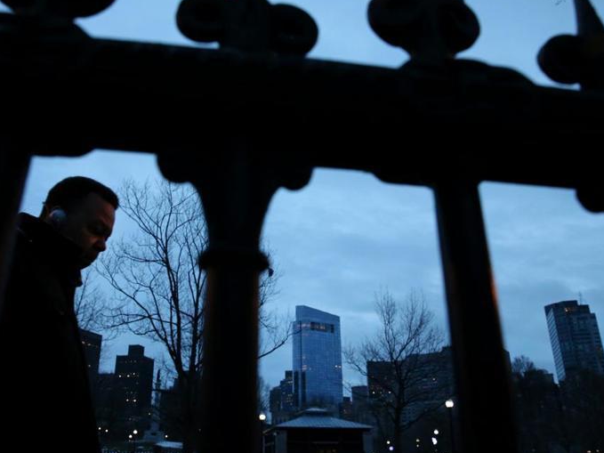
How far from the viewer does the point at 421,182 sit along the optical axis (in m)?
1.84

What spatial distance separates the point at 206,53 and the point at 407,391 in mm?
54263

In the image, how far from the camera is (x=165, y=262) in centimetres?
1666

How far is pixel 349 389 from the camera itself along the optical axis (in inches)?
1517

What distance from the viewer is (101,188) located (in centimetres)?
254

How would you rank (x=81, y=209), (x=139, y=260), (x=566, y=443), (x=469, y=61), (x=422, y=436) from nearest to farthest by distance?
(x=469, y=61) → (x=81, y=209) → (x=139, y=260) → (x=566, y=443) → (x=422, y=436)

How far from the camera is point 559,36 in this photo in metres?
2.03

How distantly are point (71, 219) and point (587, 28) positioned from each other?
2554 millimetres

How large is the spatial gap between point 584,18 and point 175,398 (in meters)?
29.2

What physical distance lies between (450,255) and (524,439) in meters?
75.3

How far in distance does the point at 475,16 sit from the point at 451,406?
30.3 metres

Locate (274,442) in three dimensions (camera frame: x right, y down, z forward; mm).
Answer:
(-1901, 14324, 32892)

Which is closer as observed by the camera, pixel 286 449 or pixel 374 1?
pixel 374 1

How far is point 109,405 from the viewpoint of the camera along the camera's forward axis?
59.9m

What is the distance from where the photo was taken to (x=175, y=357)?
1616cm

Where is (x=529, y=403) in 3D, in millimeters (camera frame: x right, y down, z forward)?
(22732, 17724, 51552)

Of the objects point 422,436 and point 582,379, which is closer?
point 582,379

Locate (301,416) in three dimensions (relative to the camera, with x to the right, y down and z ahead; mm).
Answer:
(-137, 13072, 34323)

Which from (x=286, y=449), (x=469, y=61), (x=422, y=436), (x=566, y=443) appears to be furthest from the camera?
(x=422, y=436)

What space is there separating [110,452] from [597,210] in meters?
30.0

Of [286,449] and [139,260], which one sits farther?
[286,449]

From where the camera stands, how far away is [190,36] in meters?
1.78

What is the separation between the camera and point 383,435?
66816 mm
